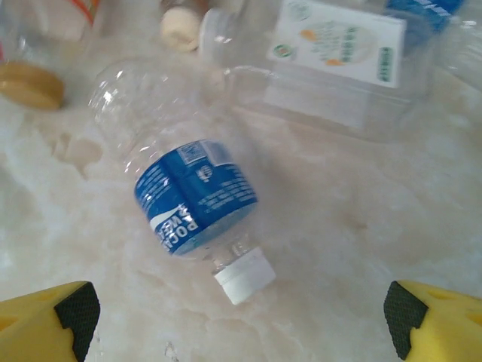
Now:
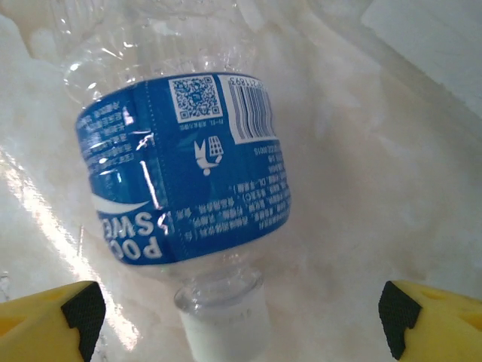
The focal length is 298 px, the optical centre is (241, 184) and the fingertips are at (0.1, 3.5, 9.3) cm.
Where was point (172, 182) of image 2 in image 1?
[191, 189]
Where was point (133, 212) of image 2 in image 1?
[177, 211]
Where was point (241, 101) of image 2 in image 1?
[212, 148]
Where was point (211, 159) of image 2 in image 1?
[207, 174]
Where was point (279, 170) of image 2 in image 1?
[241, 176]
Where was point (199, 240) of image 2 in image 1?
[213, 211]
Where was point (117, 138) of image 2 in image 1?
[161, 180]
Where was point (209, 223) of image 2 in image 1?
[215, 202]
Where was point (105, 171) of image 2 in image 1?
[158, 200]
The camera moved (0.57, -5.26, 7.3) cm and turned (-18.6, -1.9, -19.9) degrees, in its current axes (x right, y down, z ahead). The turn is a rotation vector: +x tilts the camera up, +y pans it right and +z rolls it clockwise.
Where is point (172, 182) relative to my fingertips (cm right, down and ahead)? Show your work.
Same point in image 1: (191, 189)
Lens distortion: small
With the camera's turn undone = (191, 189) rotated by (18.6, 1.9, 19.9) degrees = (217, 74)
Disparity in y = 74 - 182 = -108 px
Pixels from centre = 74 - 184 = -110 px
Depth = (focal length * move down - pixels from centre * move ahead) / disparity = (298 * (-5.26) - (-110) * 7.3) / (-108) = (-1567.48 - (-803)) / (-108) = -764.48 / (-108) = 7.1 cm
Right of the camera = (x - centre x) * depth / focal length = (172 - 241) * 7.1 / 298 = -1.6 cm
Down from the camera = (y - centre y) * depth / focal length = (182 - 184) * 7.1 / 298 = 0.0 cm
From the fingertips = (right, down, depth) - fingertips = (-1.6, 0.0, 7.1) - (0.1, 3.5, 9.3) = (-1.7, -3.5, -2.2) cm
Between the fingers? no
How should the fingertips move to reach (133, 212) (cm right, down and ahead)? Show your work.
Same point in image 1: (177, 211)
Lens distortion: small
With the camera's turn undone = (177, 211) rotated by (18.6, 1.9, 19.9) degrees = (197, 92)
Disparity in y = 92 - 212 = -120 px
Pixels from centre = 92 - 184 = -92 px
Depth = (focal length * move down - pixels from centre * move ahead) / disparity = (298 * (-5.26) - (-92) * 7.3) / (-120) = (-1567.48 - (-671.6)) / (-120) = -895.88 / (-120) = 7.5 cm
Right of the camera = (x - centre x) * depth / focal length = (133 - 241) * 7.5 / 298 = -2.7 cm
Down from the camera = (y - centre y) * depth / focal length = (212 - 184) * 7.5 / 298 = 0.7 cm
From the fingertips = (right, down, depth) - fingertips = (-2.7, 0.7, 7.5) - (0.1, 3.5, 9.3) = (-2.8, -2.8, -1.8) cm
Between the fingers? no
